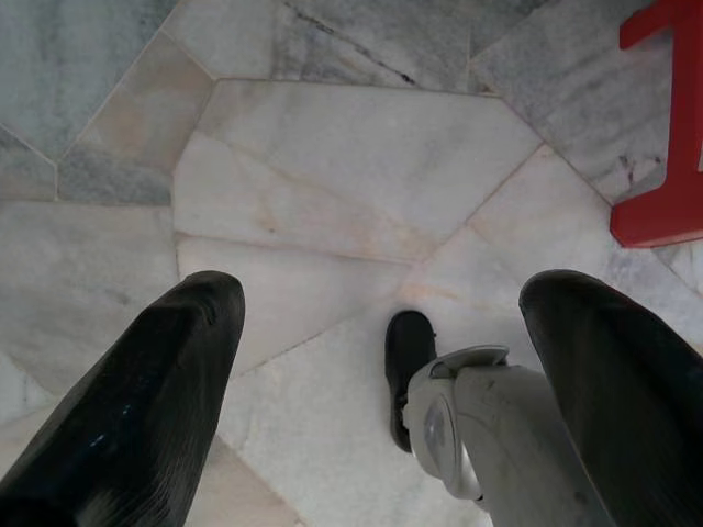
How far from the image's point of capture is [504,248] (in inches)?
25.19

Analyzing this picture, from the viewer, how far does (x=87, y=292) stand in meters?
0.645

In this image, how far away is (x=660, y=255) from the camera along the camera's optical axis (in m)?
0.641

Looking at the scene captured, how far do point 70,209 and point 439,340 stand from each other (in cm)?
57.1

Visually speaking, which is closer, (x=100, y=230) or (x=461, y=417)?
(x=461, y=417)

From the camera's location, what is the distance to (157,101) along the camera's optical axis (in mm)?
648

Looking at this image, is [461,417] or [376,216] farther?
[376,216]

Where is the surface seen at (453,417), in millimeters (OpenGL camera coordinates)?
(65, -104, -300)

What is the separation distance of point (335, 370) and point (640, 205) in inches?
18.45

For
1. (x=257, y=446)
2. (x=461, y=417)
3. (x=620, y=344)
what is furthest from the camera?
(x=257, y=446)

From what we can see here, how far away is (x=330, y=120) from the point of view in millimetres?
644

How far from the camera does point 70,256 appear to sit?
64.6 cm

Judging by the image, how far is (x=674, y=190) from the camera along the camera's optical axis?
1.745 feet

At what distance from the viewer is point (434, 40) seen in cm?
64.3

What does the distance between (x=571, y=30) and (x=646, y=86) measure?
0.135 m

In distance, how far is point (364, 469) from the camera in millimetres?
634

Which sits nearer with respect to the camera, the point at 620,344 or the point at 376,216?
the point at 620,344

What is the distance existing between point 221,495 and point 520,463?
0.576m

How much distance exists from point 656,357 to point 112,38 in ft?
2.599

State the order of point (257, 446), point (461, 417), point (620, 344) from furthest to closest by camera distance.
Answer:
point (257, 446) → point (461, 417) → point (620, 344)

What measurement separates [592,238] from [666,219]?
10.6 cm

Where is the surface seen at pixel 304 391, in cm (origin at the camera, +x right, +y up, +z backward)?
(-7.5, -18.1, -63.6)

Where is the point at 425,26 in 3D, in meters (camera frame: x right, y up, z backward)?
(0.100, 0.346, -0.644)
